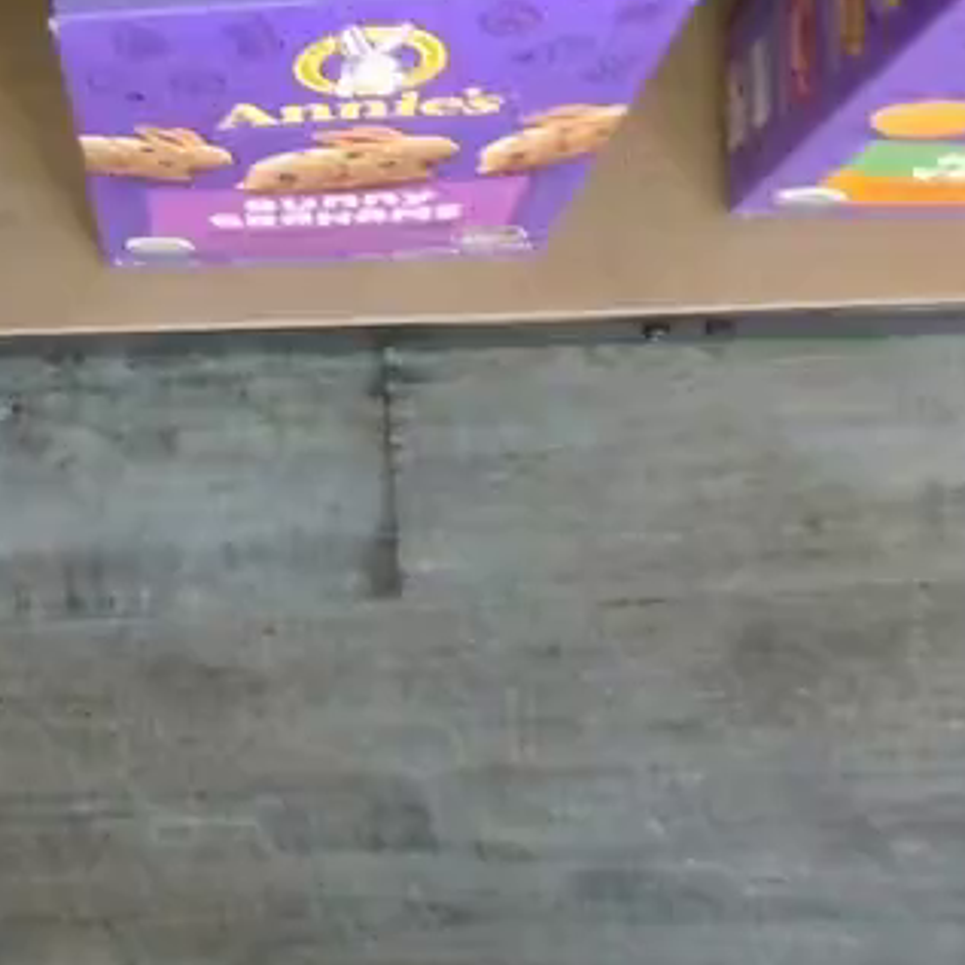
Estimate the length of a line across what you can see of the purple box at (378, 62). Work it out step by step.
Actual size ~ 13.8 cm
Edge pixels: (62, 62), (656, 62)
Size in the image = 656 - 62 = 594 px
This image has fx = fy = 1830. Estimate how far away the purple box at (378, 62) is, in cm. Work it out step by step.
Distance from the camera = focal length * actual size / size in the image = 1830 * 13.8 / 594 = 42.5 cm
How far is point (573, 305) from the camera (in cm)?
58.7
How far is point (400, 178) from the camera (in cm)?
49.6
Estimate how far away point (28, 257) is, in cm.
58.3
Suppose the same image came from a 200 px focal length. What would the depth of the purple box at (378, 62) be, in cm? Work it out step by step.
Distance from the camera = focal length * actual size / size in the image = 200 * 13.8 / 594 = 4.6 cm
